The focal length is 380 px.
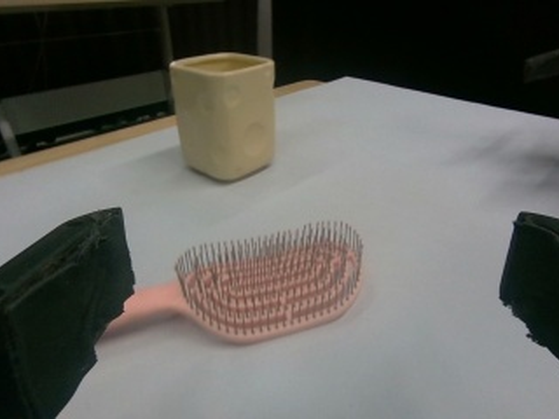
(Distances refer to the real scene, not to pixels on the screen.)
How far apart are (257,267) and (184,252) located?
65mm

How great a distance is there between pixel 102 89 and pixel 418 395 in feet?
6.16

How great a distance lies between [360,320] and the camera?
0.780ft

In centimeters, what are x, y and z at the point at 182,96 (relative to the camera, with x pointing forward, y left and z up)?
(36.6, 9.4, 10.9)

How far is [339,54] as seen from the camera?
129.9 cm

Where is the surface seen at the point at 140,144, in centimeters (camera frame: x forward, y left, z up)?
(47.9, 17.6, 8.3)

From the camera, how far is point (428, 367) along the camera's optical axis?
0.687 feet

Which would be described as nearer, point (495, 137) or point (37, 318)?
point (37, 318)

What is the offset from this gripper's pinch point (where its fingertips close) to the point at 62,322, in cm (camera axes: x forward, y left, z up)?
(-4.7, 4.8, -1.2)

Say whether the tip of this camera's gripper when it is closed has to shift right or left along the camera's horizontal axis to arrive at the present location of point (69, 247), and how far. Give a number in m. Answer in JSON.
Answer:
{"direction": "left", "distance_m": 0.049}

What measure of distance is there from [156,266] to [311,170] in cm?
20.3

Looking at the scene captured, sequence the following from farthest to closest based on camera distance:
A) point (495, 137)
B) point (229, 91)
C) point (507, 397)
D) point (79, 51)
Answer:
1. point (79, 51)
2. point (495, 137)
3. point (229, 91)
4. point (507, 397)

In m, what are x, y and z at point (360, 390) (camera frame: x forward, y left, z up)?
(0.198, -0.043, -0.095)

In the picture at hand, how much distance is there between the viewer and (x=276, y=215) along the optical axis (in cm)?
33.9

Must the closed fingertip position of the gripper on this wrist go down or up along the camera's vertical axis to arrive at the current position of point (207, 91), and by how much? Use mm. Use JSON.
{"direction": "up", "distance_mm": 113}

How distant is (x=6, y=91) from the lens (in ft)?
4.81

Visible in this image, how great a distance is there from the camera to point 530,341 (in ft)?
0.74

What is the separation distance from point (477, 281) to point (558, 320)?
21.0 cm

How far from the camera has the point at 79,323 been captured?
7.1cm

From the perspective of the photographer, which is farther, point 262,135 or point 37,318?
point 262,135

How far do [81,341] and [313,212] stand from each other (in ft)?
0.93

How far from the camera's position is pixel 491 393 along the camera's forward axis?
0.20 metres

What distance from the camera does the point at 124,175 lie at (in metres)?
0.41

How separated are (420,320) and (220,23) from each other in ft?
7.58

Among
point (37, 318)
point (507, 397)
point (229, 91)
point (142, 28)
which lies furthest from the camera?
point (142, 28)

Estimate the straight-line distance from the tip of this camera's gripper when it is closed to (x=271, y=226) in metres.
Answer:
0.21

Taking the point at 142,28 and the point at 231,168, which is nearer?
the point at 231,168
